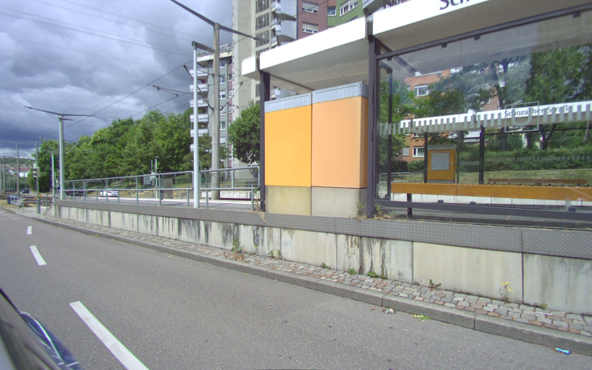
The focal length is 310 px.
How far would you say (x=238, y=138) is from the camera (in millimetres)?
30247

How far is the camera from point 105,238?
29.9 ft

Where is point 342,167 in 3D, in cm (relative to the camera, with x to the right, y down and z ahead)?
(79, -25, 478)

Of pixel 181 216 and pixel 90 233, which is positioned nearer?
pixel 181 216

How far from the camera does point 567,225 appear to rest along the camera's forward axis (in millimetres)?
3279

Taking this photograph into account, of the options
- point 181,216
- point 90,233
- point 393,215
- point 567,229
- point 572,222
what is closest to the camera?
point 567,229

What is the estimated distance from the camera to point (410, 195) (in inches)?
176

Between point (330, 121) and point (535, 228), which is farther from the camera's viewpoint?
point (330, 121)

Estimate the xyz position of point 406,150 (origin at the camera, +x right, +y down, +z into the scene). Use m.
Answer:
(1.58, -0.44, 4.20)

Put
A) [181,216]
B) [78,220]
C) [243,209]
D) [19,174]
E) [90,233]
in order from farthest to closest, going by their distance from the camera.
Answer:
[19,174] > [78,220] > [90,233] > [181,216] > [243,209]

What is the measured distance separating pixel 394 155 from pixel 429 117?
0.67 meters

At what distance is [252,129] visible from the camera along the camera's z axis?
32202 mm

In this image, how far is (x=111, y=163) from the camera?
177ft

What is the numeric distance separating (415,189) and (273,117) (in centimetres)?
279

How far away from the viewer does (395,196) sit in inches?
173

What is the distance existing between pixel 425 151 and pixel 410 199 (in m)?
0.65

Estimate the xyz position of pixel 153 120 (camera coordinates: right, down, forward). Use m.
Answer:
(-32.77, -14.52, 72.81)

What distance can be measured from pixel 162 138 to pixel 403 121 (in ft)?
209

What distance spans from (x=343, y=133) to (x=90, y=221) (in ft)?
38.3

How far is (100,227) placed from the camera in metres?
10.6

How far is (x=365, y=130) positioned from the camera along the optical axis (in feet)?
15.4

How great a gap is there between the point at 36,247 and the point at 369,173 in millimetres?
8525

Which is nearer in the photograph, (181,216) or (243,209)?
(243,209)
